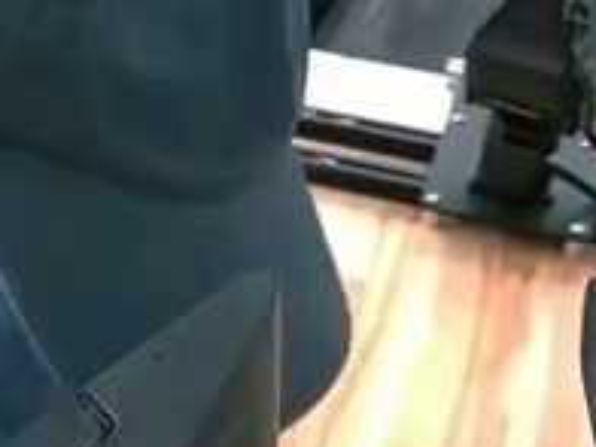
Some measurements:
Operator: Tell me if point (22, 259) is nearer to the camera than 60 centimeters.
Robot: yes
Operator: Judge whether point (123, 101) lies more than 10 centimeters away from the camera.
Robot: yes
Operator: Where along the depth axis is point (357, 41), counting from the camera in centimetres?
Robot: I'd say 224.6 centimeters.
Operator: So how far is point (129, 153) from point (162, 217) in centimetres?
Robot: That's roughly 2.1 centimeters.
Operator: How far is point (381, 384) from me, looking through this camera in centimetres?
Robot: Around 62.8 centimeters.
